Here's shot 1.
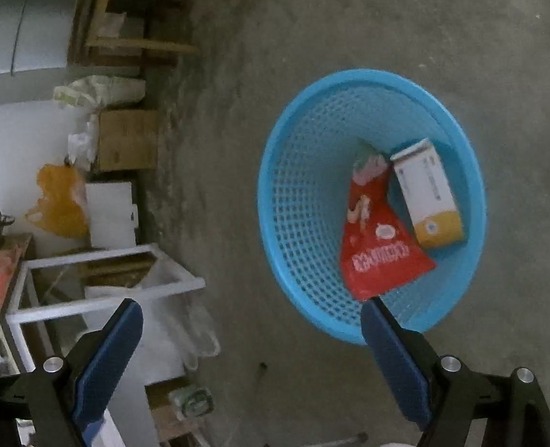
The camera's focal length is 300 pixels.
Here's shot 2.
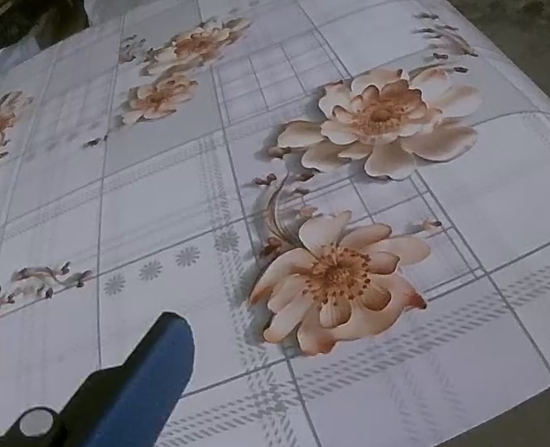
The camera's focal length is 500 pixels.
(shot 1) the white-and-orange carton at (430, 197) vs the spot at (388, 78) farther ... the white-and-orange carton at (430, 197)
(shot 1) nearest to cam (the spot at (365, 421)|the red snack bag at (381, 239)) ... the red snack bag at (381, 239)
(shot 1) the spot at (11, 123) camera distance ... 128.2 centimeters
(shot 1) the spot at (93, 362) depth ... 6.9 centimeters
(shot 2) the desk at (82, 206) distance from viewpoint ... 35.4 centimeters
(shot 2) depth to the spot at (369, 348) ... 21.7 centimeters
